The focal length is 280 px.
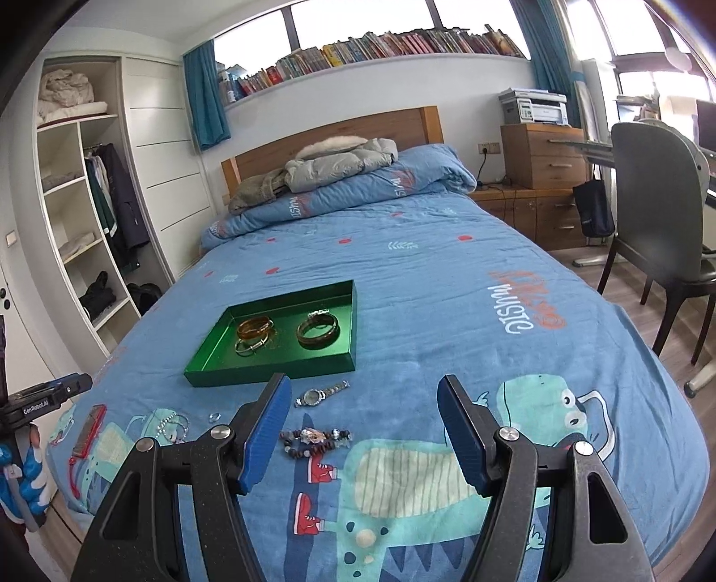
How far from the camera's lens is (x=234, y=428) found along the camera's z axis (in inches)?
3.04

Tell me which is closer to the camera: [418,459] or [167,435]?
[418,459]

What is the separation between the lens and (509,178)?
1614 millimetres

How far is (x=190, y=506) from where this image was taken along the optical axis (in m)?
0.221

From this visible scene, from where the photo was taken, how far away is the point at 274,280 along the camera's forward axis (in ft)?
2.378

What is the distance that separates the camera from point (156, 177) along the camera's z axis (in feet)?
4.065

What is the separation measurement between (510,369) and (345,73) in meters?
1.964

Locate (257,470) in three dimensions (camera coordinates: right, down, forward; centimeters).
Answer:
(-3.4, 5.2, 7.1)

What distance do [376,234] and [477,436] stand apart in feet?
2.802

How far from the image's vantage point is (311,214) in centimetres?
135.1

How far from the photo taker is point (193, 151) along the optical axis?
159.1cm

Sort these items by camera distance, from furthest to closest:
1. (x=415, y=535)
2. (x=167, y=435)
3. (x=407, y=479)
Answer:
1. (x=167, y=435)
2. (x=407, y=479)
3. (x=415, y=535)

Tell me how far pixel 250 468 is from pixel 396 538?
8.03 inches

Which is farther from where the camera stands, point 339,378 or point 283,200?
point 283,200

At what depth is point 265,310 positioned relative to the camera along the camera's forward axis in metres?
0.570

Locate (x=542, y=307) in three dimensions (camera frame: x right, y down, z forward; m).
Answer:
(0.294, 0.003, 0.390)

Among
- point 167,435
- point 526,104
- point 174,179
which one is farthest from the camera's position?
point 174,179

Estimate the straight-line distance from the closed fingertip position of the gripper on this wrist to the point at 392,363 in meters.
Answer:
0.247

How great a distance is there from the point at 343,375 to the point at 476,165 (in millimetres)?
1870

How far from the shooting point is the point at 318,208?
4.376 feet

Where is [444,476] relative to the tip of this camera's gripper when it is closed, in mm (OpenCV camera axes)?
(76, 128, 92)

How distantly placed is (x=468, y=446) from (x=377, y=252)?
2.268ft

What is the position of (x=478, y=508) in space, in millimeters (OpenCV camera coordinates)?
(104, 185, 185)

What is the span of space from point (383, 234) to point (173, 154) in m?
1.699

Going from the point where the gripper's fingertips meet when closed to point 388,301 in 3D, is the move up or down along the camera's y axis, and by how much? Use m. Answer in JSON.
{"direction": "up", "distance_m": 0.045}

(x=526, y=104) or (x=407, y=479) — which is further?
(x=526, y=104)

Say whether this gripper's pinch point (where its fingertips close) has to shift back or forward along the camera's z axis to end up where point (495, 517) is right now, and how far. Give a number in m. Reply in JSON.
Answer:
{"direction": "back", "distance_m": 0.085}
